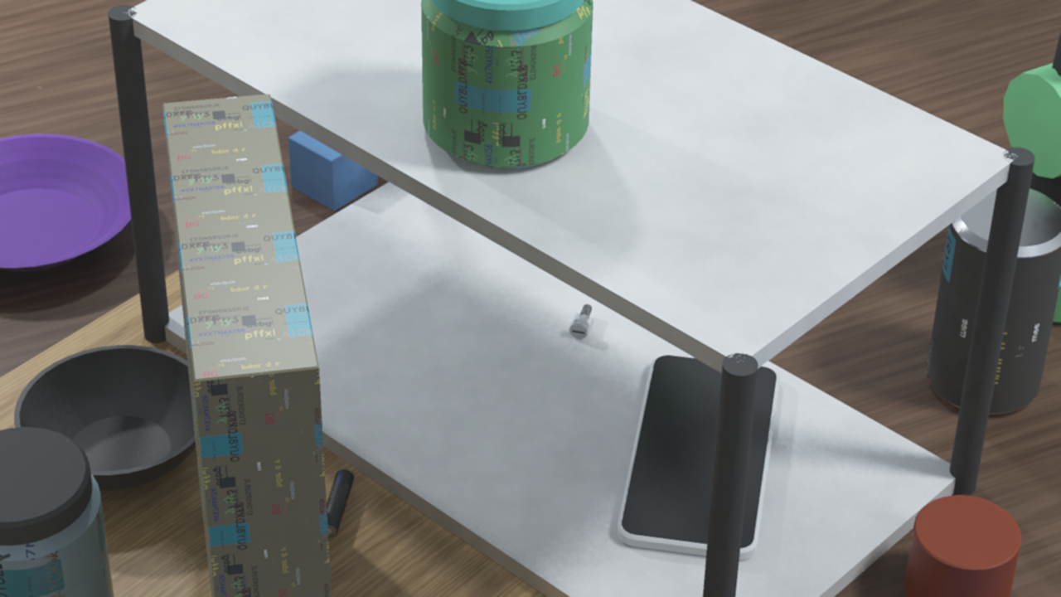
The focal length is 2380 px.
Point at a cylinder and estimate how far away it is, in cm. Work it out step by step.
Position in the image: (962, 550)
Endpoints: (910, 546), (1019, 546)
Apparent size = 1019 − 910 = 109 px
Physical size ≈ 5.6 cm
Distance = focal length × physical size / apparent size = 2380 × 5.6 / 109 = 122.3 cm
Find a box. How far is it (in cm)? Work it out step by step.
Position in the image: (248, 351)
Endpoints: (187, 355), (314, 343)
Apparent size = √((314 − 187)² + (355 − 343)²) = 128 px
Physical size ≈ 5.3 cm
Distance = focal length × physical size / apparent size = 2380 × 5.3 / 128 = 98.5 cm
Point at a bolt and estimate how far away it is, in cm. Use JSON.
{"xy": [581, 323], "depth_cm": 139.4}
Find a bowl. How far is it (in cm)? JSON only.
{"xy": [116, 410], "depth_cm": 135.2}
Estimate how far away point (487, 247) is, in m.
1.468
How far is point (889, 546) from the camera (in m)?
1.281
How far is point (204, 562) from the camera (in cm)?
126.7
